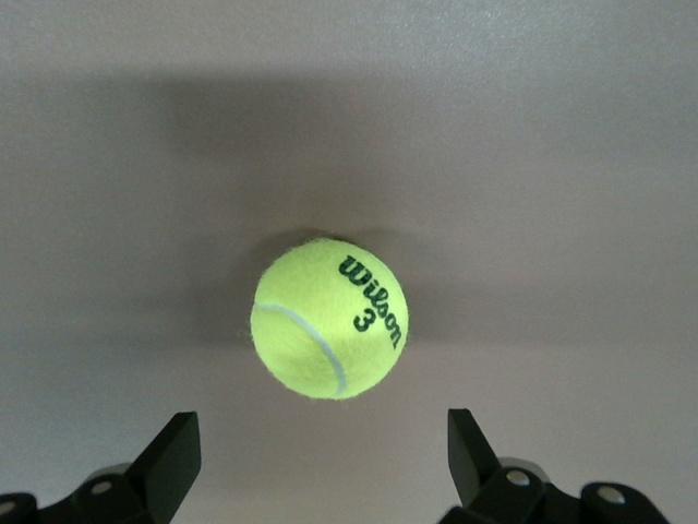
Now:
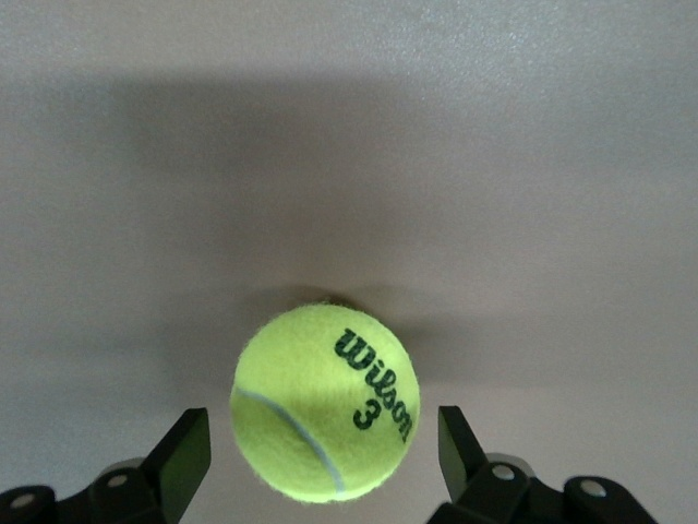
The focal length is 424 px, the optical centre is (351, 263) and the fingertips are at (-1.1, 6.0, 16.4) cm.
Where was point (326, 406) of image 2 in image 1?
[332, 312]
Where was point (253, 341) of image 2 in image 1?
[270, 268]
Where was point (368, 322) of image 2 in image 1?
[366, 253]
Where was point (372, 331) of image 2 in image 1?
[369, 259]
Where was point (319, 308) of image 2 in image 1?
[325, 240]
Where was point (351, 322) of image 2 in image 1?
[352, 251]
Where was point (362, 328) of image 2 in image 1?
[361, 256]
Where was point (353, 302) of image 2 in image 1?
[355, 242]
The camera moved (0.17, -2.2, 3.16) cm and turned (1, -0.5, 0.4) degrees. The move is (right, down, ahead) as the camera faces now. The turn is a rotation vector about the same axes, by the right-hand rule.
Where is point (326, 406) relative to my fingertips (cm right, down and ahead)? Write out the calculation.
Match in image 1: (332, 312)
Lens distortion: small
Without the rotation = (332, 312) rotated by (-1, 0.5, -0.4) degrees = (336, 320)
Disparity in y = 320 − 406 = -86 px
Pixels from centre = 320 − 263 = 57 px
Depth = (focal length × move down − pixels from centre × move ahead) ÷ disparity = (424 × (-2.2) − 57 × 3.16) ÷ (-86) = (-932.8 − 180.12) ÷ (-86) = -1112.92 ÷ (-86) = 12.9 cm
Right of the camera = (x − centre x) × depth ÷ focal length = (326 − 351) × 12.9 ÷ 424 = -0.8 cm
Down from the camera = (y − centre y) × depth ÷ focal length = (406 − 263) × 12.9 ÷ 424 = 4.4 cm
Offset = (right, down, depth) − fingertips = (-0.8, 4.4, 12.9) − (-1.1, 6.0, 16.4) = (0.3, -1.6, -3.5) cm
Between the fingers? no
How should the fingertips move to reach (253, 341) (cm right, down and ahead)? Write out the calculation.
Match in image 1: (270, 268)
Lens distortion: small
Without the rotation = (270, 268) rotated by (-1, 0.5, -0.4) degrees = (274, 276)
Disparity in y = 276 − 341 = -65 px
Pixels from centre = 276 − 263 = 13 px
Depth = (focal length × move down − pixels from centre × move ahead) ÷ disparity = (424 × (-2.2) − 13 × 3.16) ÷ (-65) = (-932.8 − 41.08) ÷ (-65) = -973.88 ÷ (-65) = 15.0 cm
Right of the camera = (x − centre x) × depth ÷ focal length = (253 − 351) × 15.0 ÷ 424 = -3.5 cm
Down from the camera = (y − centre y) × depth ÷ focal length = (341 − 263) × 15.0 ÷ 424 = 2.8 cm
Offset = (right, down, depth) − fingertips = (-3.5, 2.8, 15.0) − (-1.1, 6.0, 16.4) = (-2.4, -3.2, -1.4) cm
Between the fingers? no
